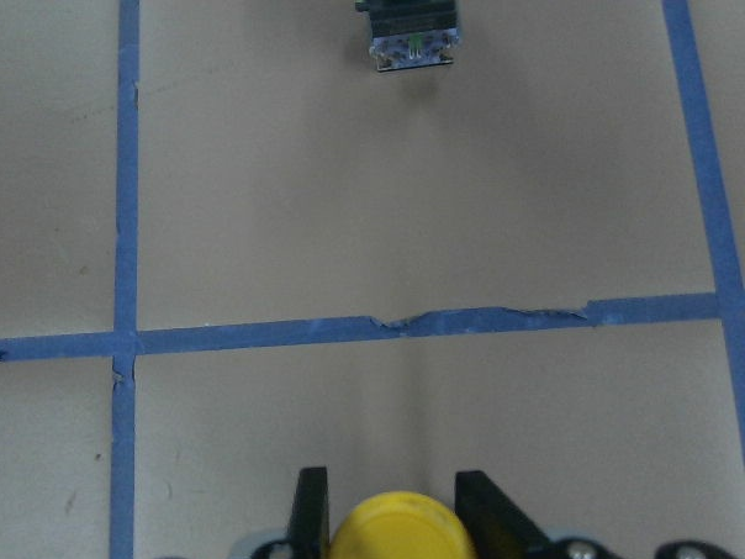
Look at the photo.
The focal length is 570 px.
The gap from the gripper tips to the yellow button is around 2.3 cm.
